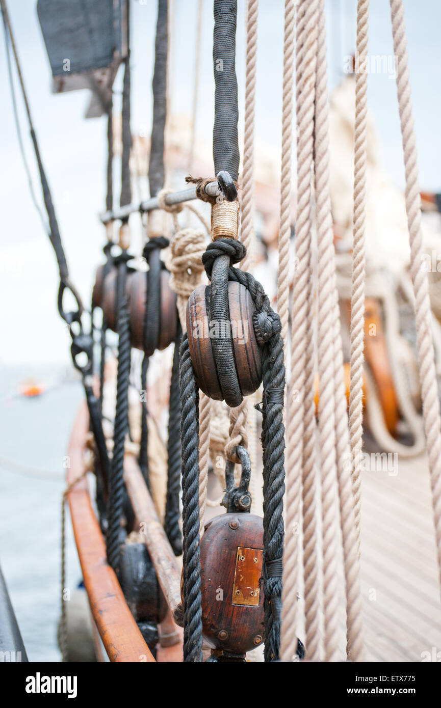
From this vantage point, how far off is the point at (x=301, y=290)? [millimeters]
1043
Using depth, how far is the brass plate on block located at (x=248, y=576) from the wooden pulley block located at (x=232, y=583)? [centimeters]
2.6
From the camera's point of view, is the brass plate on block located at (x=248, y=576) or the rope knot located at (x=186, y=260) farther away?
rope knot
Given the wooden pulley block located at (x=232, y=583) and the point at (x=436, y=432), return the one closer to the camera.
point at (x=436, y=432)
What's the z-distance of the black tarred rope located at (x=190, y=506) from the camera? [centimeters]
110.0
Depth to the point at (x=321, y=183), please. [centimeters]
103.2
